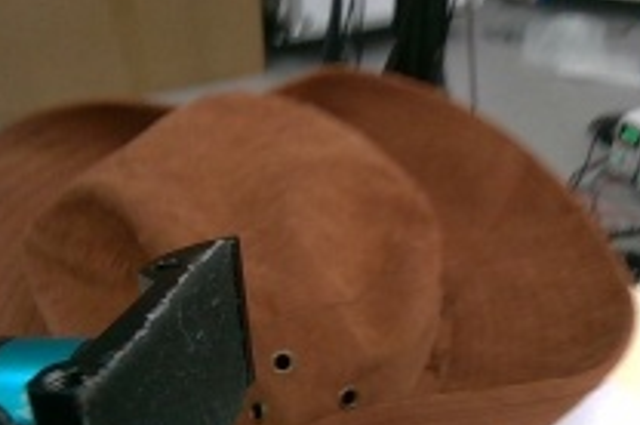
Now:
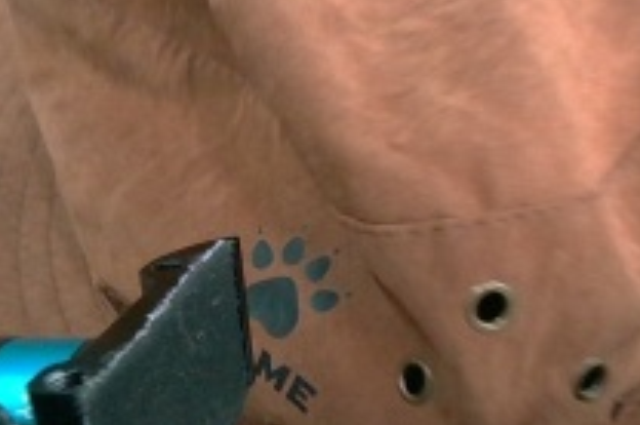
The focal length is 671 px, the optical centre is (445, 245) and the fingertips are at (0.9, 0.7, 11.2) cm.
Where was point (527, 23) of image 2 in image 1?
[298, 227]
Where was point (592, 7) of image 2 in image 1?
[350, 209]
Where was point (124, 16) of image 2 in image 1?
[91, 250]
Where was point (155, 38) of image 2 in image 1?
[108, 258]
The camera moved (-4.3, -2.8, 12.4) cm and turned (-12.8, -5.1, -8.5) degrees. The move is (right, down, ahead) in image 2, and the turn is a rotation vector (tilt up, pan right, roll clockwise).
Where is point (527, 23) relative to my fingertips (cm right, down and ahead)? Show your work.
In image 1: (298, 227)
Lens distortion: small
With the camera's turn undone = (298, 227) rotated by (12.8, 5.1, 8.5) degrees = (371, 58)
Disparity in x = 371 - 527 = -156 px
Pixels from centre = 371 - 445 = -74 px
Depth = (focal length * move right - pixels from centre * move ahead) / disparity = (671 * (-4.3) - (-74) * 12.4) / (-156) = (-2885.3 - (-917.6)) / (-156) = -1967.7 / (-156) = 12.6 cm
Right of the camera = (x - centre x) * depth / focal length = (527 - 445) * 12.6 / 671 = 1.5 cm
Down from the camera = (y - centre y) * depth / focal length = (23 - 245) * 12.6 / 671 = -4.2 cm
From the fingertips = (right, down, depth) - fingertips = (1.5, -4.2, 12.6) - (0.9, 0.7, 11.2) = (0.6, -4.9, 1.4) cm
Is that point where the fingertips would close? no
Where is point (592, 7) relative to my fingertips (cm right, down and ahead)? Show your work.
In image 1: (350, 209)
Lens distortion: small
With the camera's turn undone = (350, 209) rotated by (12.8, 5.1, 8.5) degrees = (426, 46)
Disparity in x = 426 - 592 = -166 px
Pixels from centre = 426 - 445 = -19 px
Depth = (focal length * move right - pixels from centre * move ahead) / disparity = (671 * (-4.3) - (-19) * 12.4) / (-166) = (-2885.3 - (-235.6)) / (-166) = -2649.7 / (-166) = 16.0 cm
Right of the camera = (x - centre x) * depth / focal length = (592 - 445) * 16.0 / 671 = 3.5 cm
Down from the camera = (y - centre y) * depth / focal length = (7 - 245) * 16.0 / 671 = -5.7 cm
From the fingertips = (right, down, depth) - fingertips = (3.5, -5.7, 16.0) - (0.9, 0.7, 11.2) = (2.6, -6.4, 4.8) cm
Is that point where the fingertips would close? no
